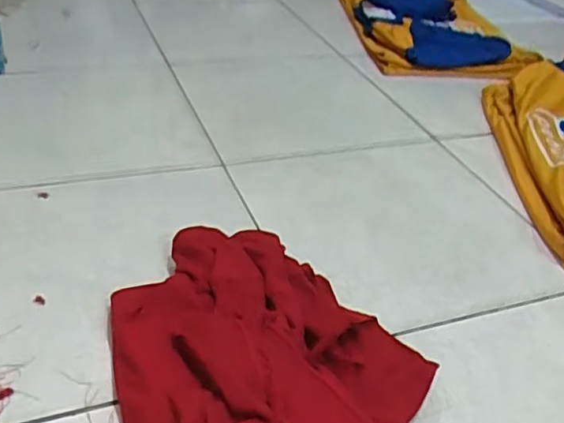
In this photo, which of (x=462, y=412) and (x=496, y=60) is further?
(x=496, y=60)

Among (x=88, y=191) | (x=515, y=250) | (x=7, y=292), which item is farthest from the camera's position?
(x=88, y=191)

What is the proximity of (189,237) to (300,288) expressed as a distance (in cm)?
15.2

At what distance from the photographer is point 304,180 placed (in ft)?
2.845

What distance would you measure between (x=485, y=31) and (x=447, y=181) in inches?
21.17

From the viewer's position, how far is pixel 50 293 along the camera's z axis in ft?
2.247

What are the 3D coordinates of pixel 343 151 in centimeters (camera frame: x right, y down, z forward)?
(9.7, -9.5, 94.2)

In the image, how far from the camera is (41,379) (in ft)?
1.905

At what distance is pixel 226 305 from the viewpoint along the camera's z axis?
0.605 meters

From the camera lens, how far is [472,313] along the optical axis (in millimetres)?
681

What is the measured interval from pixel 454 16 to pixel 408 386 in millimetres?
944

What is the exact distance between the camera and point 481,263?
2.392 feet

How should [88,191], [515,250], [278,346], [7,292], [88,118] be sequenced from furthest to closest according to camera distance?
1. [88,118]
2. [88,191]
3. [515,250]
4. [7,292]
5. [278,346]

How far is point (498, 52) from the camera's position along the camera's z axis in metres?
1.116

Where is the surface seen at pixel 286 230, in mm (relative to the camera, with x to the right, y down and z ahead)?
(6, 25, 757)

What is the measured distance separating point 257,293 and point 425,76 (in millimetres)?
624

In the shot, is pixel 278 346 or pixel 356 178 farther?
pixel 356 178

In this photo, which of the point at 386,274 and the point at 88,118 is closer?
the point at 386,274

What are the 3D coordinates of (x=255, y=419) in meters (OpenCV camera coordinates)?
(-0.022, 0.178, 0.503)

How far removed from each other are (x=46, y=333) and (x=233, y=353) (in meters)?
0.219

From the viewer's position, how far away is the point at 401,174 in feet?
2.830

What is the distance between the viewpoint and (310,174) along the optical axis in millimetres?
883

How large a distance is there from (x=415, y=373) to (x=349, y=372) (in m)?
0.069
